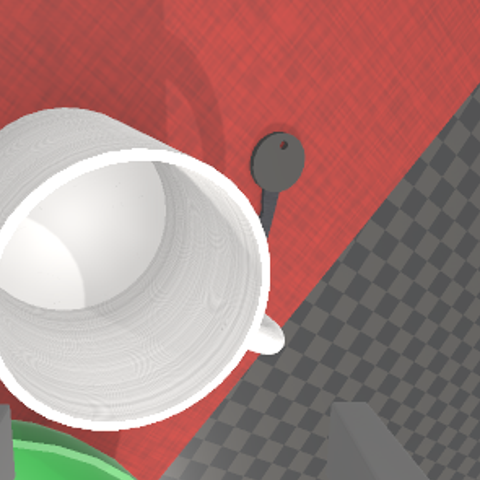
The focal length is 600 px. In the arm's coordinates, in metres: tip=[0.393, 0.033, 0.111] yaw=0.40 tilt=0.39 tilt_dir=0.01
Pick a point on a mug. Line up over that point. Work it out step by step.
Mug: pixel (109, 270)
Where the gripper would land: (76, 282)
Offset right in the picture ≈ 0.015 m
Offset up in the picture ≈ 0.003 m
Picture right, in the arm's axes = (cos(yaw), sin(yaw)) = (cos(0.40), sin(0.40)) = (0.921, 0.389)
Picture up, in the arm's axes = (-sin(yaw), cos(yaw)) = (-0.389, 0.921)
Move = offset right × picture right + offset up × picture up = 0.015 × (0.921, 0.389) + 0.003 × (-0.389, 0.921) = (0.013, 0.009) m
Target = tip + move = (0.393, 0.033) + (0.013, 0.009) = (0.406, 0.042) m
Length of the move = √(0.013² + 0.009²) = 0.016 m
Already lined up (within 0.02 m)? 0.016 < 0.02, so yes
